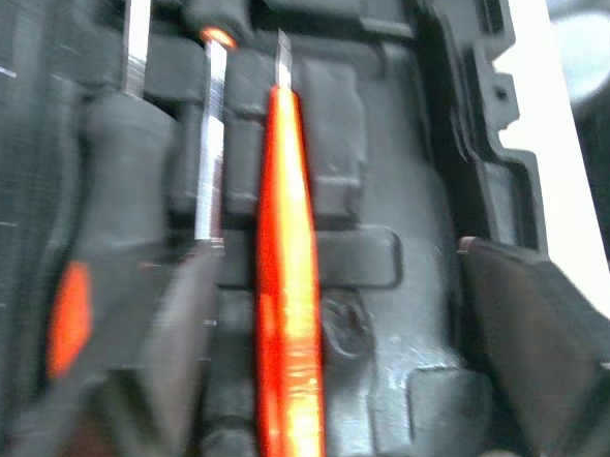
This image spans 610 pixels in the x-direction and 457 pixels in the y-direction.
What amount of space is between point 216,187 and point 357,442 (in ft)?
0.26

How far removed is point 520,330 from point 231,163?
81 mm

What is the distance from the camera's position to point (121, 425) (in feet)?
0.20

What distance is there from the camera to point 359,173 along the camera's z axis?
0.387 ft

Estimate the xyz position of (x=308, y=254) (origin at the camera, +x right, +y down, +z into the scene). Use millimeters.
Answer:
(1, 7, 110)

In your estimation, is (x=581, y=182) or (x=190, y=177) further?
(x=581, y=182)

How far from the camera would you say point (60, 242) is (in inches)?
3.93

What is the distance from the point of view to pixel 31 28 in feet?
0.35

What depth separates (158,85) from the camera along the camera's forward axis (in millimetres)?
113

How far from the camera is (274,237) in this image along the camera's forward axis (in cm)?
11.0

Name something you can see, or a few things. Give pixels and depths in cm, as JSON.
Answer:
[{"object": "slim orange tester pen", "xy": [286, 282], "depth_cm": 10.5}]

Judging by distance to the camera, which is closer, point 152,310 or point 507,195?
point 152,310

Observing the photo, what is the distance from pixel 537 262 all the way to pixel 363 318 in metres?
0.05

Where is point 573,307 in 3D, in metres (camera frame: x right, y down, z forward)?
(0.045, 0.013, 0.067)

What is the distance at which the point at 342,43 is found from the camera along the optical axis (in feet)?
0.47

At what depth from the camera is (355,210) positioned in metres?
0.12

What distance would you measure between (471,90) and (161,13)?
0.331 feet

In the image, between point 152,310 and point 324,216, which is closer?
point 152,310
